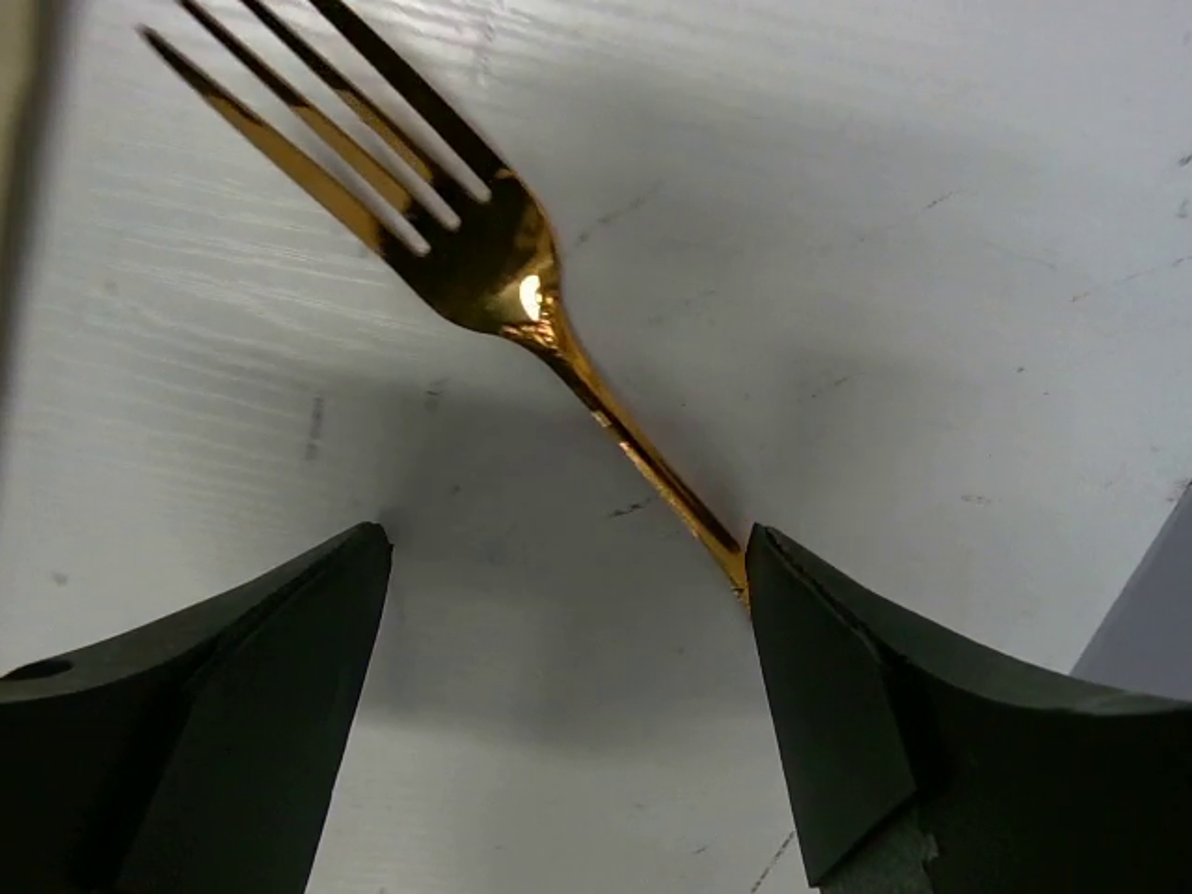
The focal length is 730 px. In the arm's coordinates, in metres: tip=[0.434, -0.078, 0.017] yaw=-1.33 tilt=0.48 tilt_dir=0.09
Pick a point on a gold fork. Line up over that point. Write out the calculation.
Gold fork: at (490, 270)
Spot straight below the gripper: (564, 527)
Offset right in the image ≈ -0.014 m
Offset up in the image ≈ 0.054 m
Image right, in the arm's axes = (cos(yaw), sin(yaw)) = (cos(-1.33), sin(-1.33)) = (0.238, -0.971)
Image up, in the arm's axes = (-sin(yaw), cos(yaw)) = (0.971, 0.238)
Move = offset right × image right + offset up × image up = -0.014 × (0.238, -0.971) + 0.054 × (0.971, 0.238) = (0.049, 0.026) m
New position = tip + move = (0.434, -0.078) + (0.049, 0.026) = (0.483, -0.052) m
Distance to move = √(0.049² + 0.026²) = 0.055 m
Already lined up (within 0.02 m)? 0.055 ≥ 0.02, so no
